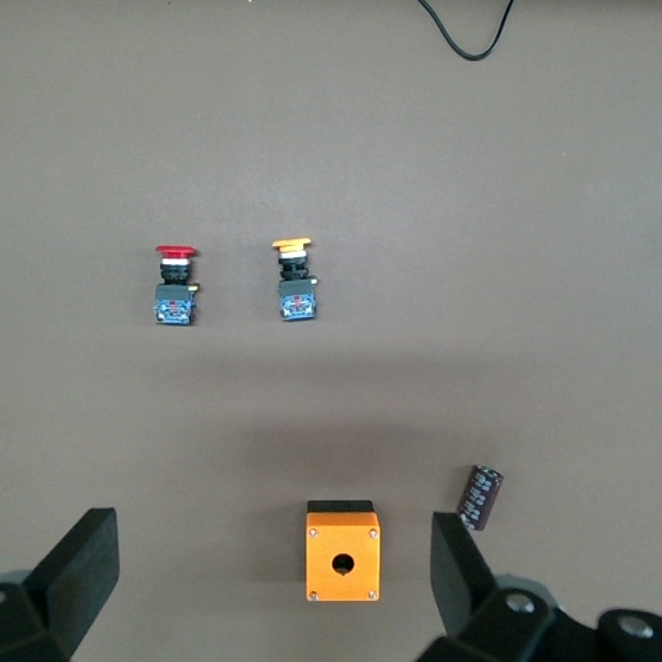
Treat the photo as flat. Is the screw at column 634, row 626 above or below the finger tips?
The screw at column 634, row 626 appears below the finger tips in the photo.
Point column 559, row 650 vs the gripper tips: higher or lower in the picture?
Point column 559, row 650 is lower in the picture.
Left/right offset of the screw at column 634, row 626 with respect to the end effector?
From here, 0.067 m right.
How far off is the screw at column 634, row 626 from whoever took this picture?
About 0.095 m from the camera.
